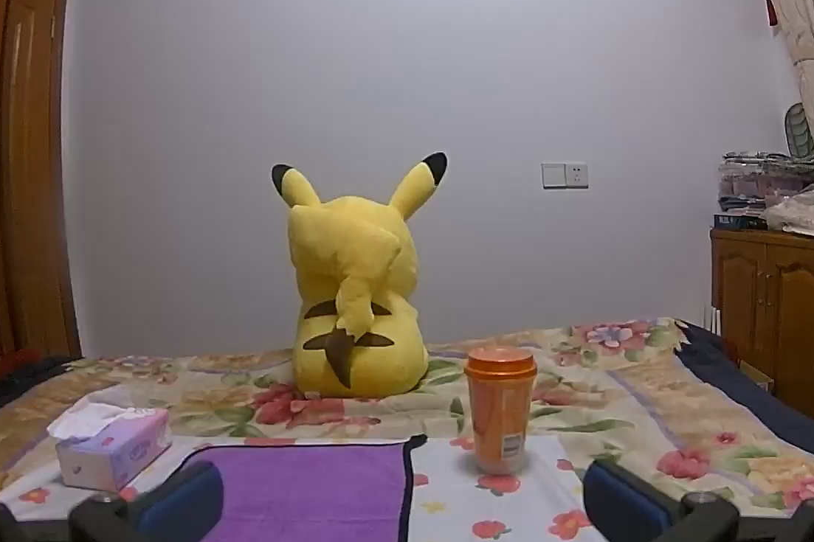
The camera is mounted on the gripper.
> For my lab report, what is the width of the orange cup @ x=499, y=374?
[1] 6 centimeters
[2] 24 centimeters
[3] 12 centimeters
[1] 6 centimeters
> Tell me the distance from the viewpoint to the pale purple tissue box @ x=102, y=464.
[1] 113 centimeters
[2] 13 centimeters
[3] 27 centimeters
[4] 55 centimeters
[4] 55 centimeters
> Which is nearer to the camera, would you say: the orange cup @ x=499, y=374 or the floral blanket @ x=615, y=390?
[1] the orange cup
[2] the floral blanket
[1] the orange cup
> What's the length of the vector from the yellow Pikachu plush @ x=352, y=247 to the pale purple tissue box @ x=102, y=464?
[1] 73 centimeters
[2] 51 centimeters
[2] 51 centimeters
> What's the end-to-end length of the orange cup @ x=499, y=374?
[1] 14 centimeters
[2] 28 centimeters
[1] 14 centimeters
